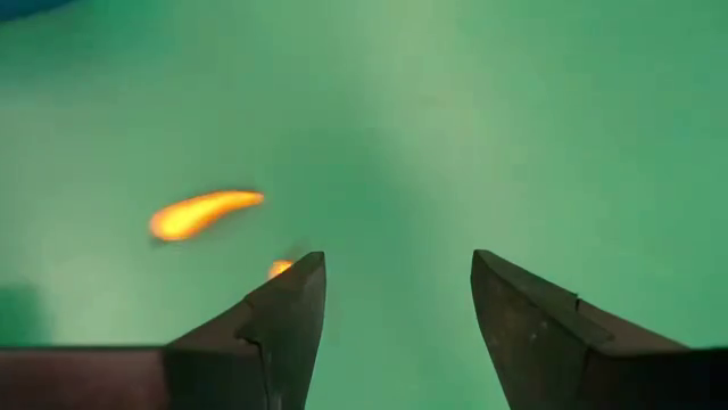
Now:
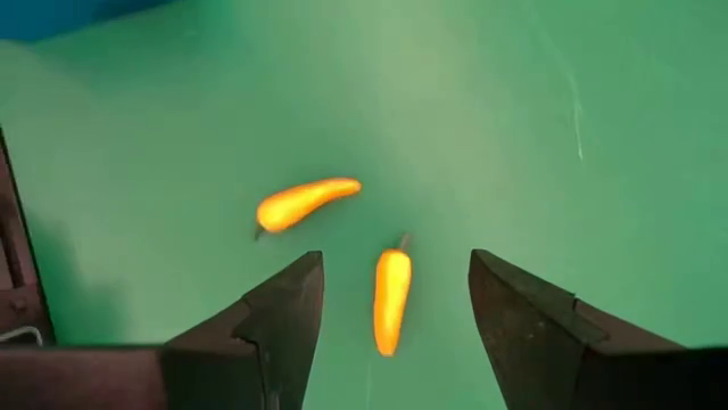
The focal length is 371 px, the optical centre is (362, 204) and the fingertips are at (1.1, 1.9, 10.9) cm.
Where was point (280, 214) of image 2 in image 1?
[177, 226]
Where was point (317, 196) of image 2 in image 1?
[215, 208]
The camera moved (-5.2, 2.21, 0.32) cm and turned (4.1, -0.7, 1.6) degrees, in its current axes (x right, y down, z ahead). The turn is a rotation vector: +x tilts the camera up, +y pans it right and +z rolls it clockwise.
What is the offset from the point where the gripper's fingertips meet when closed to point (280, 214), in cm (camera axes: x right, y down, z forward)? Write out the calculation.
Same point in image 1: (177, 226)
Lens distortion: small
Without the rotation = (177, 226) rotated by (-4.1, 0.7, -1.6) degrees = (182, 258)
Disparity in x = 182 − 280 = -98 px
Pixels from centre = 182 − 362 = -180 px
Depth = (focal length × move right − pixels from centre × move ahead) ÷ disparity = (371 × (-5.2) − (-180) × 0.32) ÷ (-98) = (-1929.2 − (-57.6)) ÷ (-98) = -1871.6 ÷ (-98) = 19.1 cm
Right of the camera = (x − centre x) × depth ÷ focal length = (280 − 362) × 19.1 ÷ 371 = -4.2 cm
Down from the camera = (y − centre y) × depth ÷ focal length = (214 − 204) × 19.1 ÷ 371 = 0.5 cm
From the fingertips = (right, down, depth) − fingertips = (-4.2, 0.5, 19.1) − (1.1, 1.9, 10.9) = (-5.3, -1.4, 8.2) cm
Would closing now pinch that exact spot? no
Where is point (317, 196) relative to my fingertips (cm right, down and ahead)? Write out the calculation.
Same point in image 1: (215, 208)
Lens distortion: small
Without the rotation = (215, 208) rotated by (-4.1, 0.7, -1.6) degrees = (220, 239)
Disparity in x = 220 − 317 = -97 px
Pixels from centre = 220 − 362 = -142 px
Depth = (focal length × move right − pixels from centre × move ahead) ÷ disparity = (371 × (-5.2) − (-142) × 0.32) ÷ (-97) = (-1929.2 − (-45.44)) ÷ (-97) = -1883.76 ÷ (-97) = 19.4 cm
Right of the camera = (x − centre x) × depth ÷ focal length = (317 − 362) × 19.4 ÷ 371 = -2.4 cm
Down from the camera = (y − centre y) × depth ÷ focal length = (196 − 204) × 19.4 ÷ 371 = -0.4 cm
From the fingertips = (right, down, depth) − fingertips = (-2.4, -0.4, 19.4) − (1.1, 1.9, 10.9) = (-3.5, -2.3, 8.5) cm
Would closing now pinch that exact spot? no
